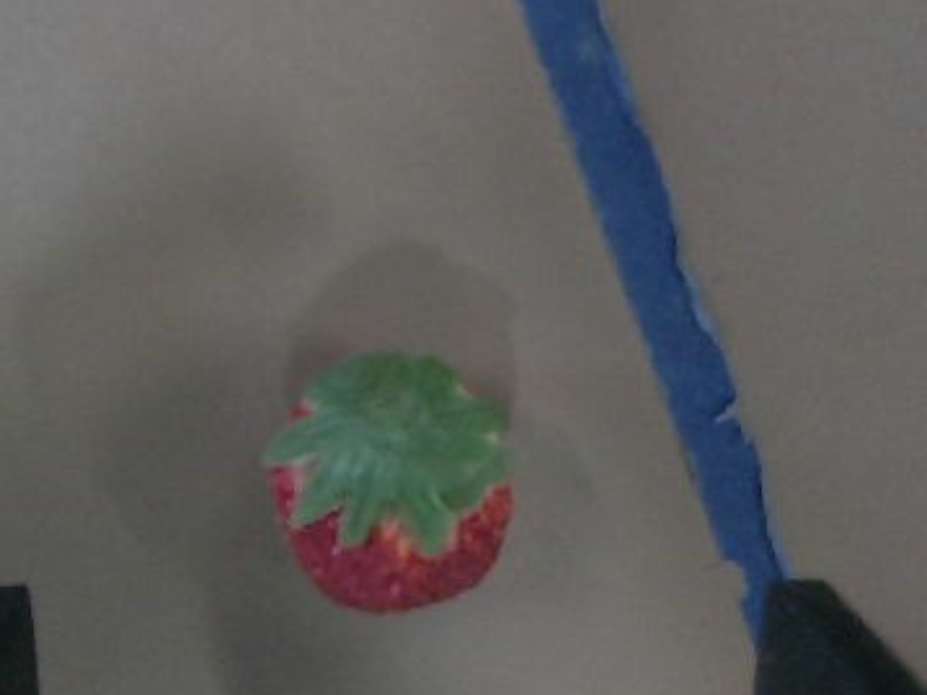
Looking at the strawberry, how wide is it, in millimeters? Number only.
29

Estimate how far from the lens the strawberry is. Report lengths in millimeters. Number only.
146

